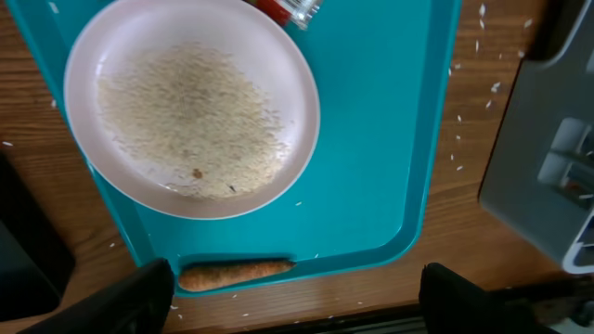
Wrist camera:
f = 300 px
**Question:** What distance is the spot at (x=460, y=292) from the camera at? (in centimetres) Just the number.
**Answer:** 7.4

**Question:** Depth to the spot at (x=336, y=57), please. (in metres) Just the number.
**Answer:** 0.243

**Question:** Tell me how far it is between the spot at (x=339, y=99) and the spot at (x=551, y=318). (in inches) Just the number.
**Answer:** 19.8

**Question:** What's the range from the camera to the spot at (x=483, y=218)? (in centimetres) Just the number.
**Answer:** 36.3

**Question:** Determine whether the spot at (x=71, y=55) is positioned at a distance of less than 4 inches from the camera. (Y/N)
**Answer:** N

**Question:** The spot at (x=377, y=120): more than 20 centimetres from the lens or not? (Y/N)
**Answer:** Y

